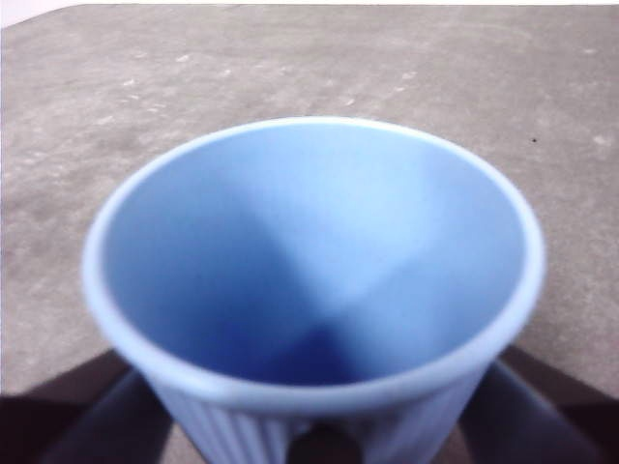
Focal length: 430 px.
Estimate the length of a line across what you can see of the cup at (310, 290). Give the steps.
True span ~ 6.8 cm
Endpoints: (83, 290), (539, 290)
Span in pixels = 539 - 83 = 456 px
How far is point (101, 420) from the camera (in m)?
0.071
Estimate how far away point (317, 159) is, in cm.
10.9
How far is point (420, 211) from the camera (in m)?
0.102
